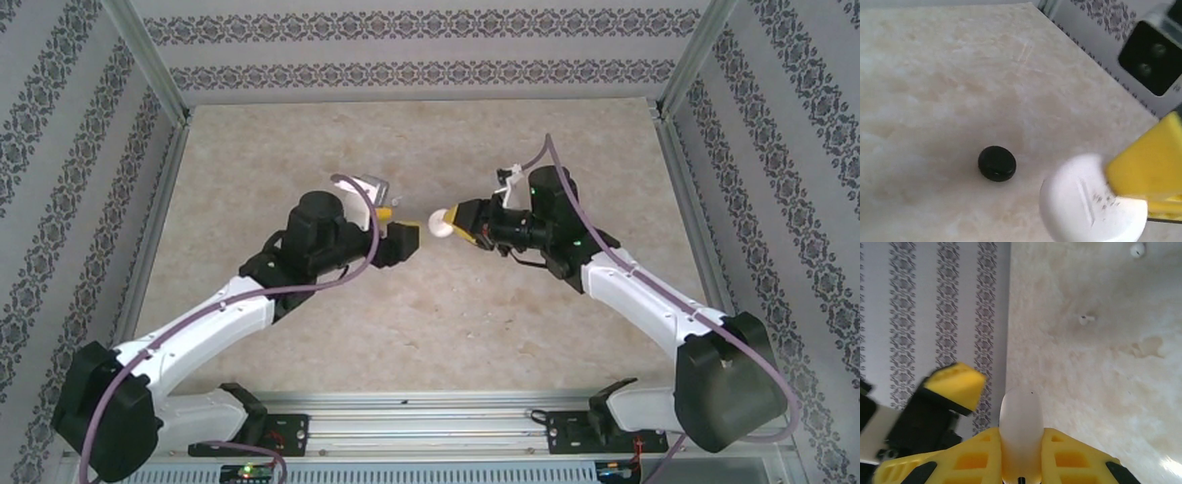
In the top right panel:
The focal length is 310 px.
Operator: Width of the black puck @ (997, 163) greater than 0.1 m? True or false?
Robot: False
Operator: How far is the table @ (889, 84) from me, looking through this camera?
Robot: About 0.415 m
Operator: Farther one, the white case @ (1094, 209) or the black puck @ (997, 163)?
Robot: The black puck
